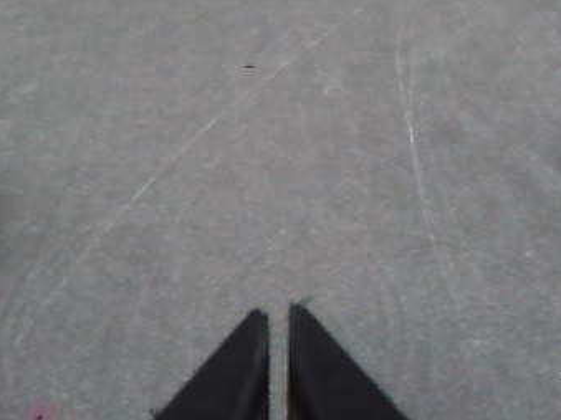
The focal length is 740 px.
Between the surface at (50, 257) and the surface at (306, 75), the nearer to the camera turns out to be the surface at (50, 257).
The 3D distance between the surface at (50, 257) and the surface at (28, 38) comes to 21cm.
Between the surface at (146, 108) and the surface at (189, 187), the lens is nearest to the surface at (189, 187).
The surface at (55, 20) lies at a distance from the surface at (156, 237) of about 24cm.
